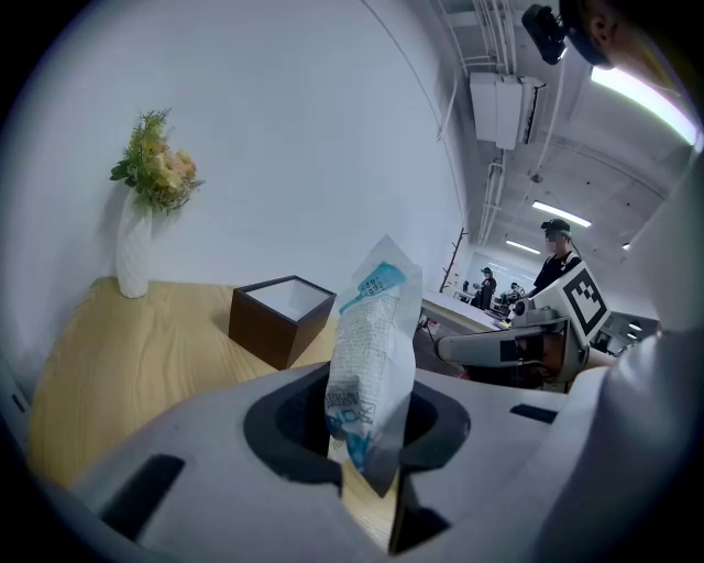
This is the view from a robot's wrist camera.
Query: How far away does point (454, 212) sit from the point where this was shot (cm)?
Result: 191.7
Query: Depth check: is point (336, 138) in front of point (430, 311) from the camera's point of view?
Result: yes
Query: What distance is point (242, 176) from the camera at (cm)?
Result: 33.3
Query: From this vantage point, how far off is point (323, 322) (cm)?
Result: 37.9
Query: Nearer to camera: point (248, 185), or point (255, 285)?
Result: point (255, 285)
